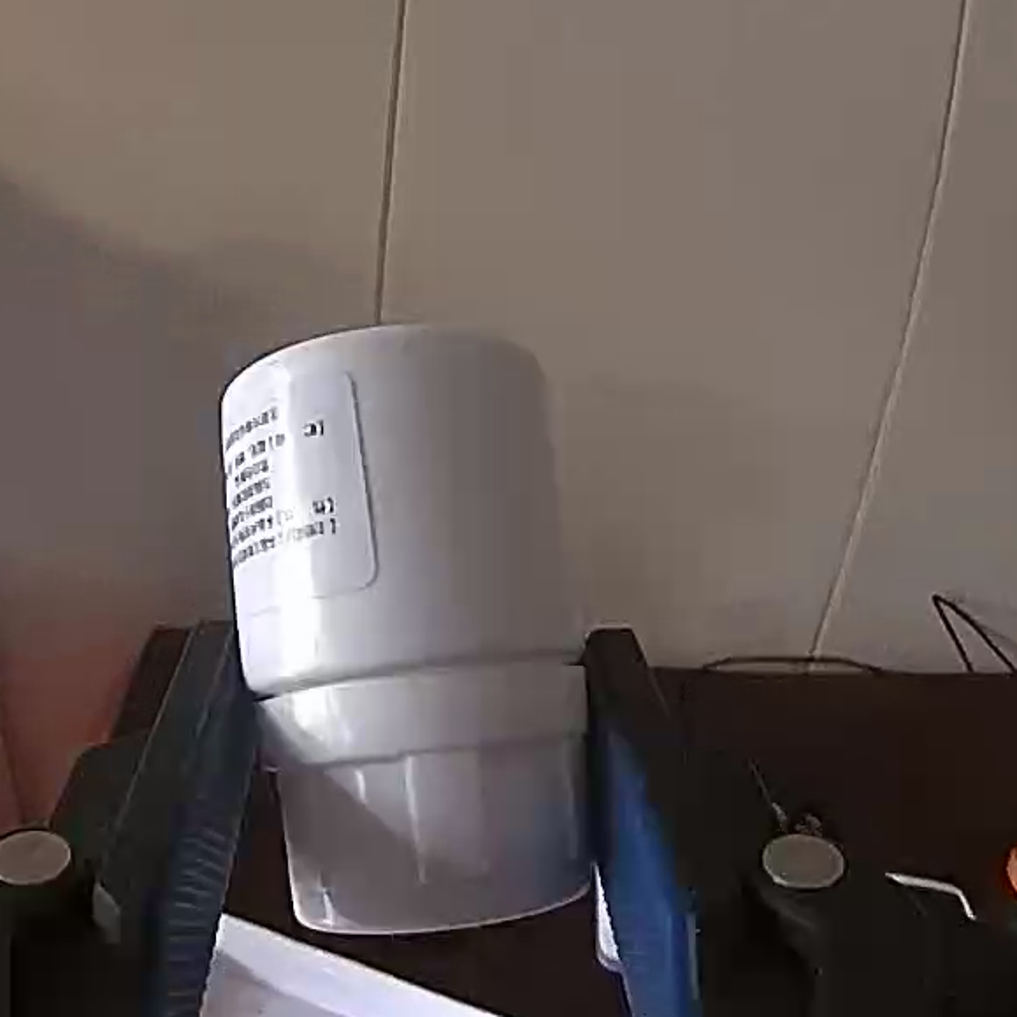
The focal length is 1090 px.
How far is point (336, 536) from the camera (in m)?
0.100
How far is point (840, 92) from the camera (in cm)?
69.5
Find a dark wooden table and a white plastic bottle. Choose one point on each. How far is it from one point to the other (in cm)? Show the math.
Dark wooden table: at (930, 766), depth: about 73.7 cm
White plastic bottle: at (397, 524), depth: about 9.9 cm
Difference across the image: about 48.6 cm
Depth difference = 73.7 - 9.9 = 63.8 cm
Distance = sqrt(difference across the image^2 + depth difference^2) = sqrt(48.6^2 + 63.8^2) = 80.2 cm
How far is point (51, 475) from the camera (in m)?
0.846
